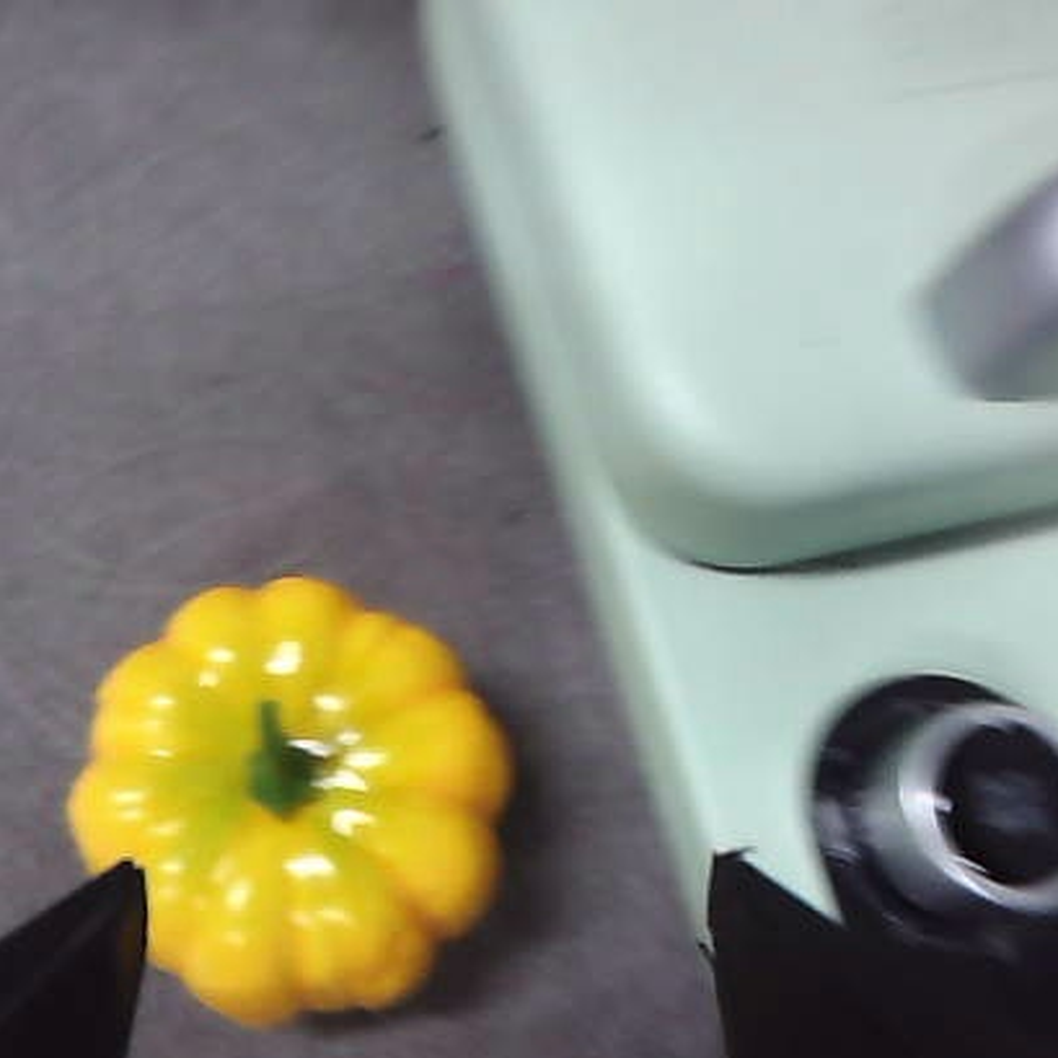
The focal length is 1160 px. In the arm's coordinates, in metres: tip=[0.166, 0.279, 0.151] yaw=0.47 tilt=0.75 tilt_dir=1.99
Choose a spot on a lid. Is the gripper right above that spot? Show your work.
Lid: at (805, 226)
Spot straight below the gripper: (403, 969)
Offset right in the picture ≈ 0.065 m
Offset up in the picture ≈ 0.119 m
Picture right, in the arm's axes = (cos(yaw), sin(yaw)) = (cos(0.47), sin(0.47)) = (0.892, 0.453)
Picture up, in the arm's axes = (-sin(yaw), cos(yaw)) = (-0.453, 0.892)
Move = offset right · picture right + offset up · picture up = 0.065 · (0.892, 0.453) + 0.119 · (-0.453, 0.892) = (0.004, 0.136) m
Goal = tip + move = (0.166, 0.279) + (0.004, 0.136) = (0.170, 0.415) m
Distance to move = √(0.004² + 0.136²) = 0.136 m
Lined up (within 0.02 m)? 0.136 ≥ 0.02, so no
